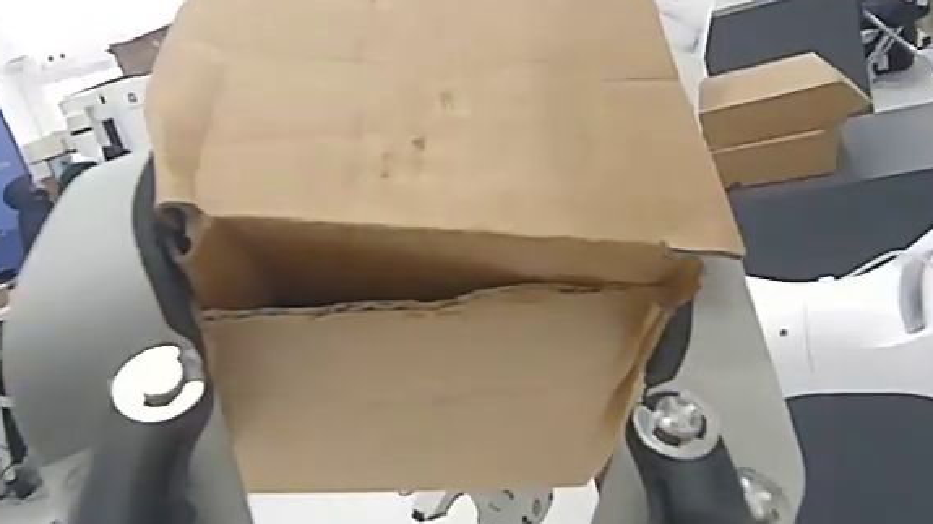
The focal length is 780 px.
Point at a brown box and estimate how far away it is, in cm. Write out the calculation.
Position in the image: (434, 158)
Opposite edges: (165, 205), (724, 197)
Size in the image = √((724 − 165)² + (205 − 197)²) = 559 px
Physical size ≈ 7.3 cm
Distance = focal length × physical size ÷ size in the image = 780 × 7.3 ÷ 559 = 10.2 cm
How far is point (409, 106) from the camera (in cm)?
11.0
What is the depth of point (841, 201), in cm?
112.0
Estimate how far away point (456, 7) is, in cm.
12.4
